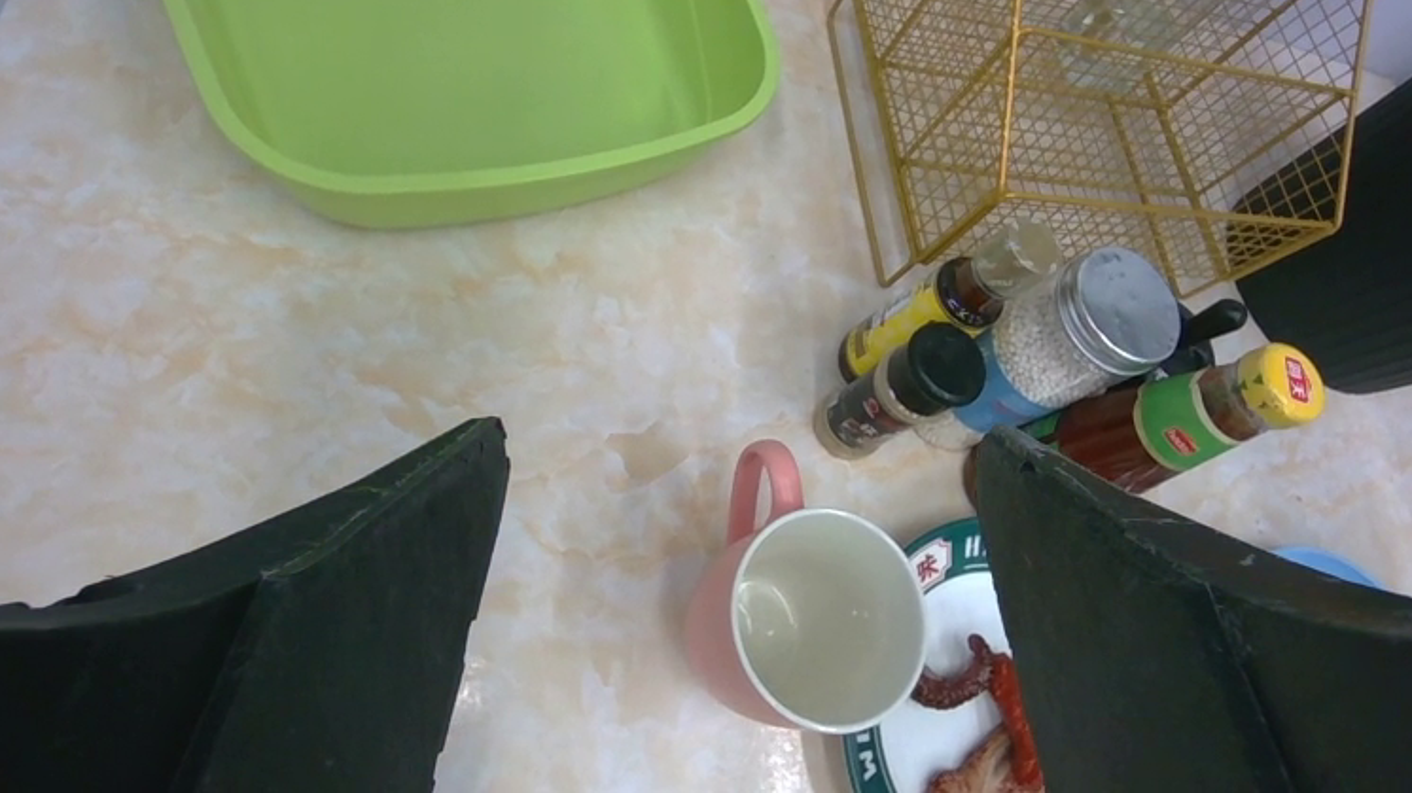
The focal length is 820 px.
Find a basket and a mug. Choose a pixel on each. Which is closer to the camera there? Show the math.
Basket: pixel (1140, 131), depth ≈ 64.9 cm
Mug: pixel (805, 617), depth ≈ 38.1 cm
Compare the depths: 38.1 < 64.9
Closer: mug
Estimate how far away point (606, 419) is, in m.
0.414
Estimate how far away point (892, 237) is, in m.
0.523
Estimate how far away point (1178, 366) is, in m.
0.405
